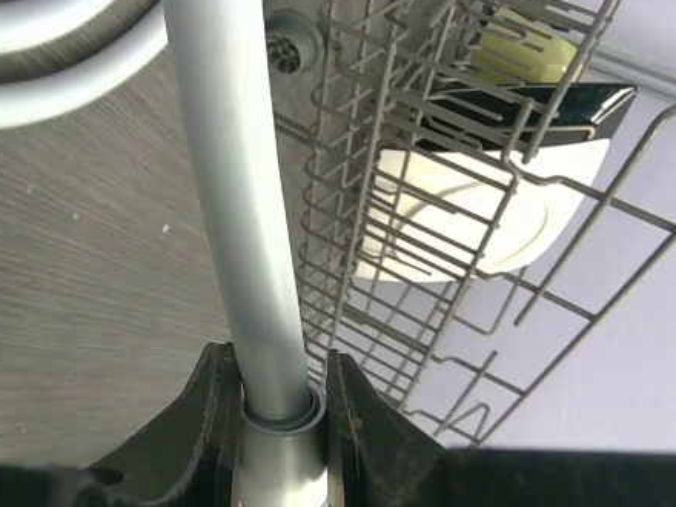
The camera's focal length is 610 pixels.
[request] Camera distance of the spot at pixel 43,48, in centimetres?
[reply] Around 21.4 centimeters.
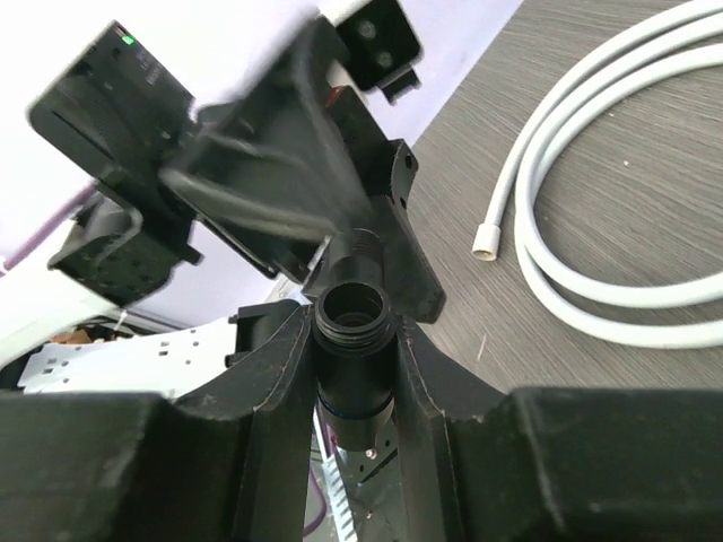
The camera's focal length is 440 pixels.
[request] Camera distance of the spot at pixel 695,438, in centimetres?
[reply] Around 3.1 centimeters.
